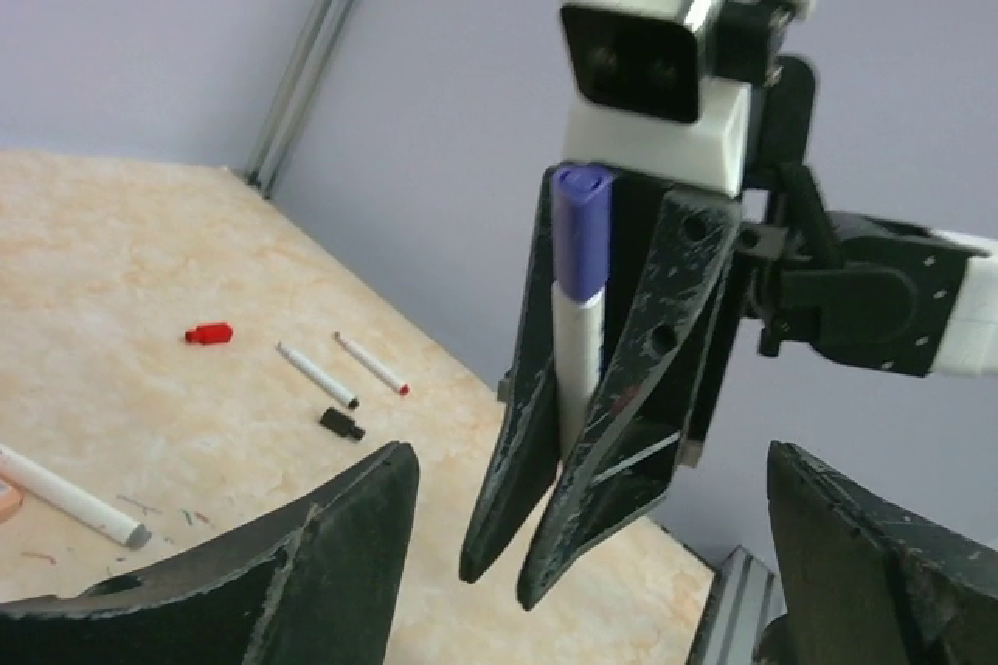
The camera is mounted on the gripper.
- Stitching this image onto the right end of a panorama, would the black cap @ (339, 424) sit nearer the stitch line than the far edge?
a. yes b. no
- a.
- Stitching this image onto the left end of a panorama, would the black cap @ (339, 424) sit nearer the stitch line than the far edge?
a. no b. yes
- a.
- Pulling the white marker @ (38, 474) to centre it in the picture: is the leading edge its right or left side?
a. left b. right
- b.
